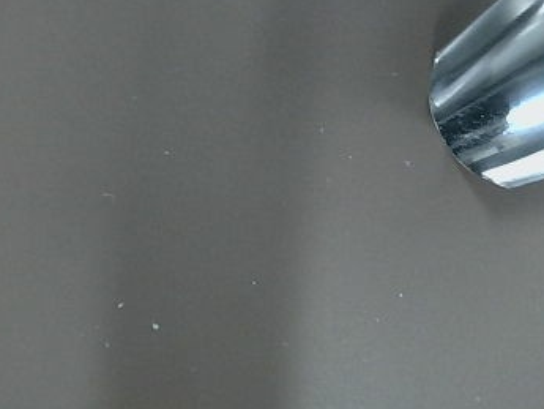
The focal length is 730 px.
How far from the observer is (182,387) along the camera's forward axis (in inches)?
14.19

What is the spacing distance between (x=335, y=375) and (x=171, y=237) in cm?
10.2

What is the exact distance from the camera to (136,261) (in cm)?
36.0

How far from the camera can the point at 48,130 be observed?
363 mm

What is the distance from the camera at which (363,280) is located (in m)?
0.345

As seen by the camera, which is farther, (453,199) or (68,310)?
(68,310)

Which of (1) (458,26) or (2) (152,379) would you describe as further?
(2) (152,379)

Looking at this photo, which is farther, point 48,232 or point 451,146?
point 48,232

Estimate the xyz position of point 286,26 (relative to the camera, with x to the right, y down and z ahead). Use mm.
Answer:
(7, -85, 344)

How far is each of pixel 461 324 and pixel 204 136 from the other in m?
0.151

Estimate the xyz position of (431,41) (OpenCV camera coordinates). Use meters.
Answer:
(0.075, -0.077, 0.335)

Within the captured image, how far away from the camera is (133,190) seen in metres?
0.359

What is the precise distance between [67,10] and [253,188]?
123mm

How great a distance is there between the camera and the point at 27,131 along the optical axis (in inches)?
14.33

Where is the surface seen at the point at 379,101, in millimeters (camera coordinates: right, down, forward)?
(50, -48, 340)

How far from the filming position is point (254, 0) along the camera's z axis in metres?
0.346

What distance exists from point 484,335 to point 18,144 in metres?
0.240

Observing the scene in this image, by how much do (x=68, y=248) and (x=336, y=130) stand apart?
140 mm

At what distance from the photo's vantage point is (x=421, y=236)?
340 mm

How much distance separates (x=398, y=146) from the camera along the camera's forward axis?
13.38 inches

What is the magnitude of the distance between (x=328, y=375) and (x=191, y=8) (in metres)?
0.186
